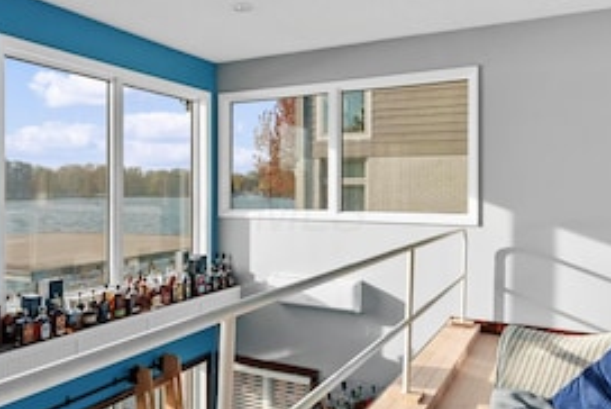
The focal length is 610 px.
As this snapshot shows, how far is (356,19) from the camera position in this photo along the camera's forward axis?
4.34m

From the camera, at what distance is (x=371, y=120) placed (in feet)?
16.7

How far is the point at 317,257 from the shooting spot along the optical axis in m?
5.27

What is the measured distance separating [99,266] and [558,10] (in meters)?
3.69

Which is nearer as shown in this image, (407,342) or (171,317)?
(407,342)

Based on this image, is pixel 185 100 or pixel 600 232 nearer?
pixel 600 232

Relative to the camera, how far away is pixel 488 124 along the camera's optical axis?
15.3ft

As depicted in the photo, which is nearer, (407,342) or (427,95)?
(407,342)

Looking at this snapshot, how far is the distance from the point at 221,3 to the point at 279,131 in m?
1.74

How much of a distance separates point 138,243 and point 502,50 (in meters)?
3.13

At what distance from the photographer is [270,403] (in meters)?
5.42

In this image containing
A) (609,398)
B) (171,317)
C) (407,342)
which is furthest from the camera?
(171,317)

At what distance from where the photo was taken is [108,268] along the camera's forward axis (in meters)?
4.53

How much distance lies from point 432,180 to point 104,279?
266 cm

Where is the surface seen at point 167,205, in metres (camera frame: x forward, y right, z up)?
(5.27, -1.25, -0.01)

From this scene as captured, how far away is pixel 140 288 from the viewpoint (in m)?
4.49

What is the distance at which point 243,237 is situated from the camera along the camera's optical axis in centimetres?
561

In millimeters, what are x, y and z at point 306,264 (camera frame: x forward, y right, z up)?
(5315, -23, -519)

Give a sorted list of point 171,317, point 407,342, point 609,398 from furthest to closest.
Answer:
point 171,317 → point 407,342 → point 609,398

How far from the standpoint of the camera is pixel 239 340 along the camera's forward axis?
5354mm

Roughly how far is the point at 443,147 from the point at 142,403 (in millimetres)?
2953

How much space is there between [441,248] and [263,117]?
6.37 feet

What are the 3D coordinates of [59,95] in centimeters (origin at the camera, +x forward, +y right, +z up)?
(408, -175, 77)
